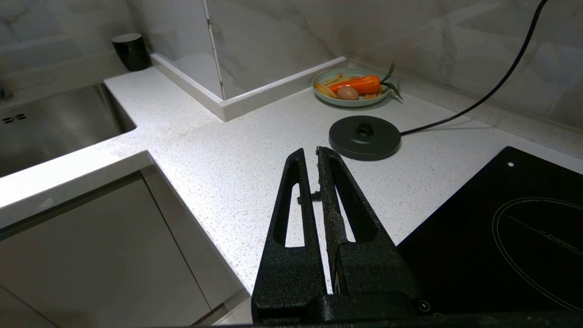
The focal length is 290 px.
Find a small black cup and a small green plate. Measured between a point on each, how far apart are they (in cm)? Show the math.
Small black cup: pixel (128, 42), depth ~ 89.8 cm
Small green plate: pixel (326, 75), depth ~ 80.2 cm
Difference across the image ~ 61.1 cm
Depth difference = 89.8 - 80.2 = 9.6 cm
Distance = sqrt(difference across the image**2 + depth difference**2) = sqrt(61.1**2 + 9.6**2) = 61.8 cm
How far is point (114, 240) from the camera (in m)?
0.684
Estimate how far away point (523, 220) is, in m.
0.417
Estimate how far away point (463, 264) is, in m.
0.372
